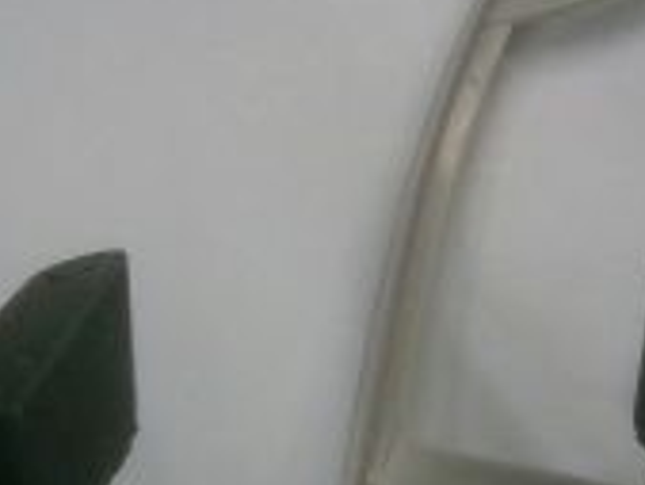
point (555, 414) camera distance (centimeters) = 15.4
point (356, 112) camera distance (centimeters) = 19.1
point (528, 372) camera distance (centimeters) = 15.9
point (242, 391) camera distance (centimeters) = 17.1
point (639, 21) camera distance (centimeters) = 18.3
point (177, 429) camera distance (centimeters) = 17.1
